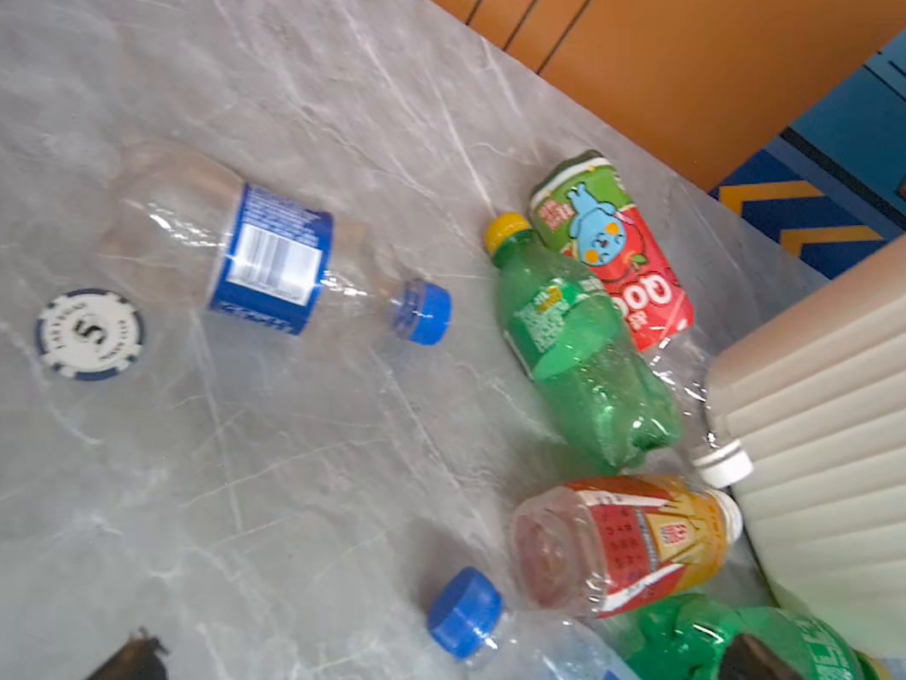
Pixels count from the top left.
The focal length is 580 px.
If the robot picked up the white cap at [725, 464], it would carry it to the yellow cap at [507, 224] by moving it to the left in the frame.
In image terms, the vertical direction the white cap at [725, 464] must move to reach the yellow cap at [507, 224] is up.
